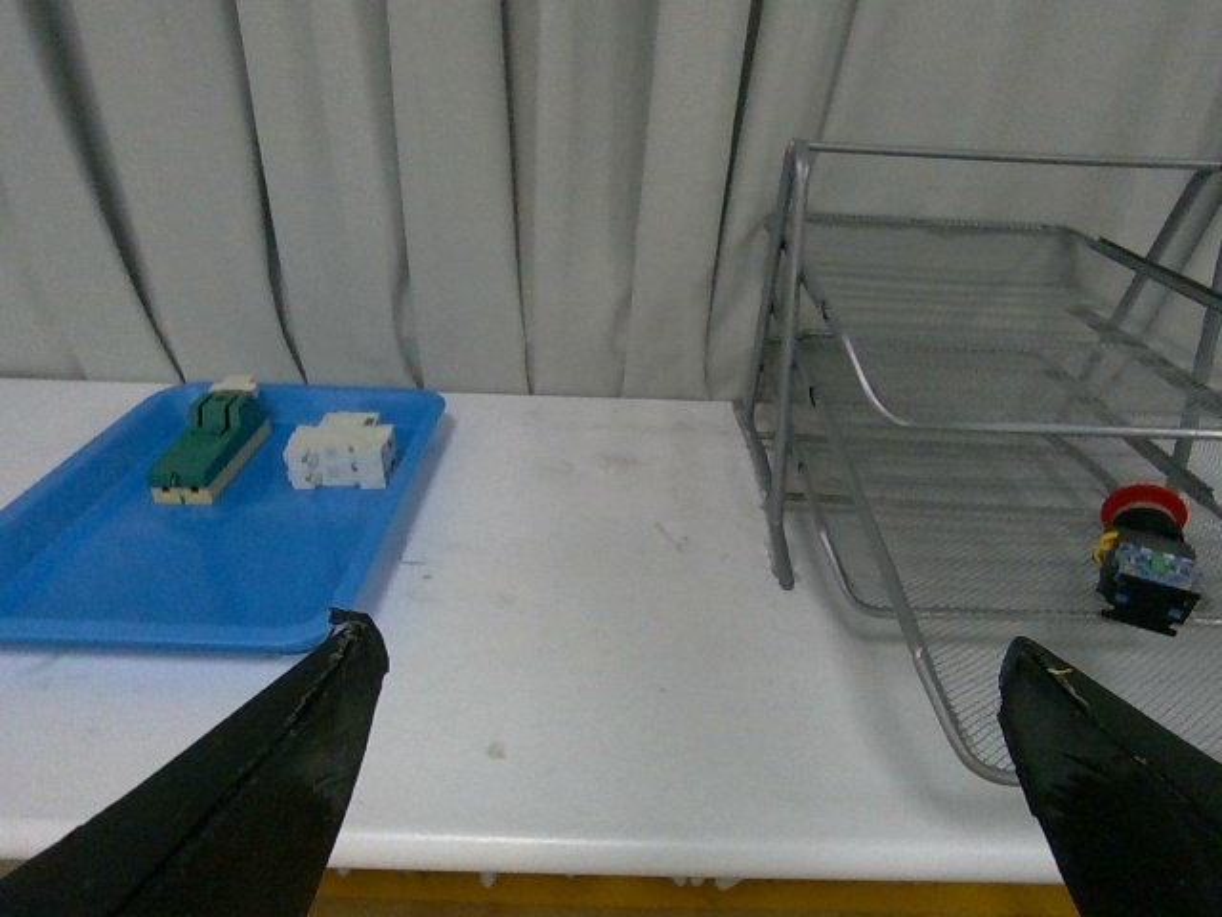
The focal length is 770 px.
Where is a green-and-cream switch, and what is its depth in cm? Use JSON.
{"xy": [205, 440], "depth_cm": 60.6}
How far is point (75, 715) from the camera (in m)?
0.407
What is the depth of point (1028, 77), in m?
0.582
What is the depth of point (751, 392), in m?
0.696
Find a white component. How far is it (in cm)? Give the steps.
Pixel: (340, 451)
Edges: (285, 450), (396, 450)
Apparent span = 396 - 285 = 111 px
Actual span ~ 8.3 cm
Depth = focal length * actual span / apparent span = 770 * 8.3 / 111 = 57.6 cm
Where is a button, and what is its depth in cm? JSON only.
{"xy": [1146, 564], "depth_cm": 34.3}
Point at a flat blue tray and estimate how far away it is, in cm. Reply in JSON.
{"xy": [117, 572], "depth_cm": 51.0}
